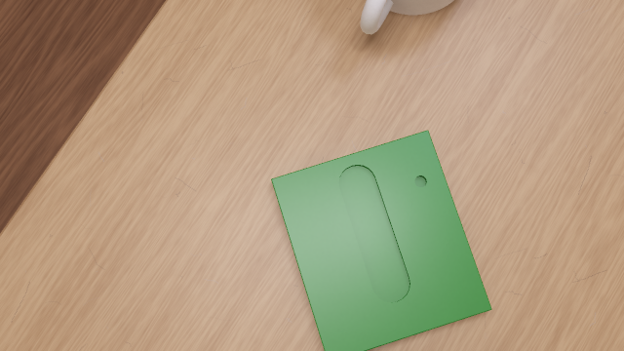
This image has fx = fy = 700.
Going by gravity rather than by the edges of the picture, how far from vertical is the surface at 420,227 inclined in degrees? ~90 deg.
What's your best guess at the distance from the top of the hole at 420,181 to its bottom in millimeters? ~4mm.
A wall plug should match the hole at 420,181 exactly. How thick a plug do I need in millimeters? ~7mm.
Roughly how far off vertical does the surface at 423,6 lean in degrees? ~6 deg.
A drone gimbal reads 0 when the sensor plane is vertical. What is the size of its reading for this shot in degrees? ~80 deg.
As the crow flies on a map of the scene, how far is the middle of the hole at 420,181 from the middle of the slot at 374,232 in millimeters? ~39mm.
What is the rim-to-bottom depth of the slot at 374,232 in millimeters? ~3mm.
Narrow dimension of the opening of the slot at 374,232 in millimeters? ~21mm.
